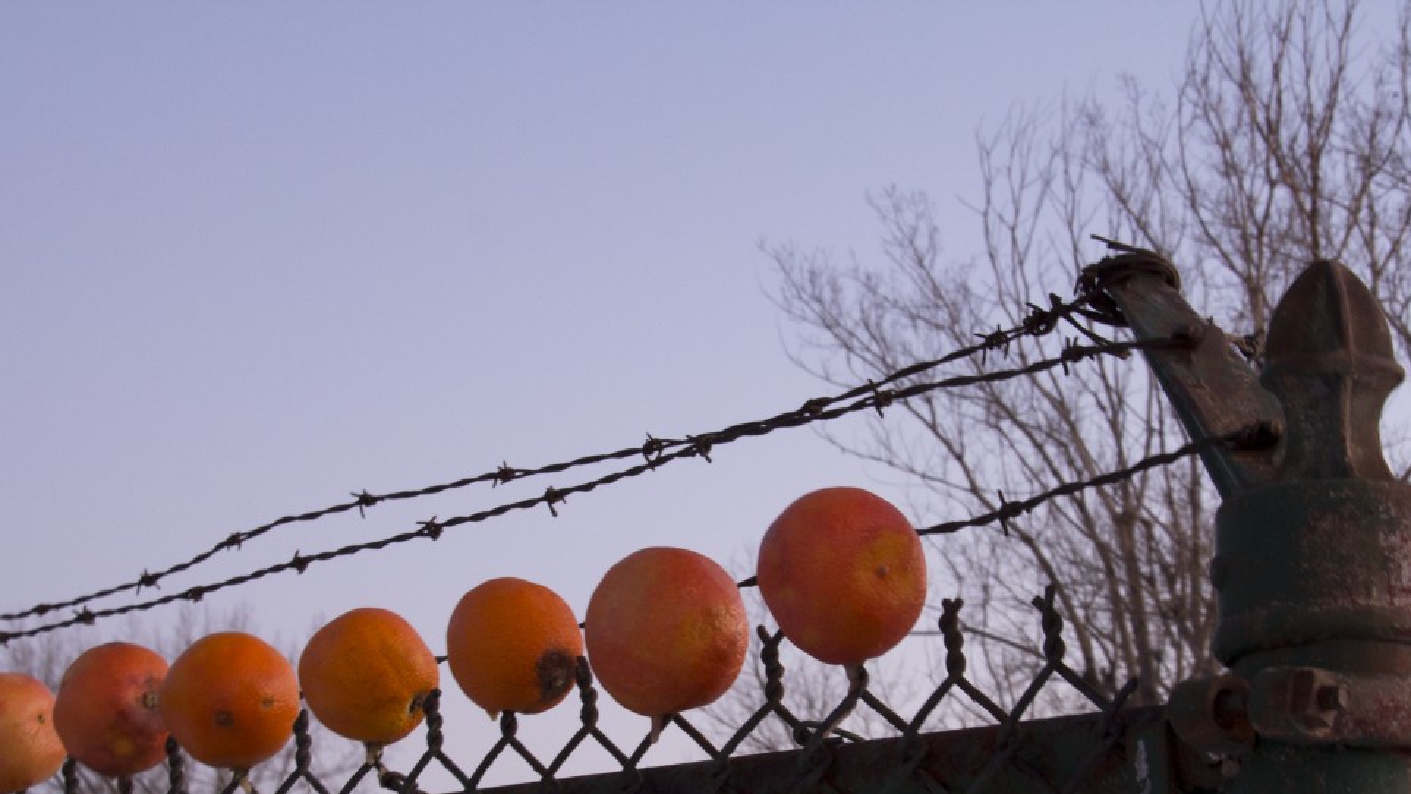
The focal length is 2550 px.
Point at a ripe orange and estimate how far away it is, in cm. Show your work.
Location: (843, 573)
Opposite edges: (816, 490), (871, 655)
Span in the image = √((871 − 816)² + (655 − 490)²) = 174 px
Actual span ≈ 7.6 cm
Depth = focal length × actual span ÷ span in the image = 2550 × 7.6 ÷ 174 = 111.4 cm
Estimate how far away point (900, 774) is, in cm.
102.7
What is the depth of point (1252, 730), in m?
0.922
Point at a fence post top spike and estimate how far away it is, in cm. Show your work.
Location: (1331, 374)
Opposite edges: (1325, 261), (1338, 476)
Span in the image = √((1338 − 1325)² + (476 − 261)²) = 215 px
Actual span ≈ 8.1 cm
Depth = focal length × actual span ÷ span in the image = 2550 × 8.1 ÷ 215 = 96.1 cm
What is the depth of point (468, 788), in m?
1.179
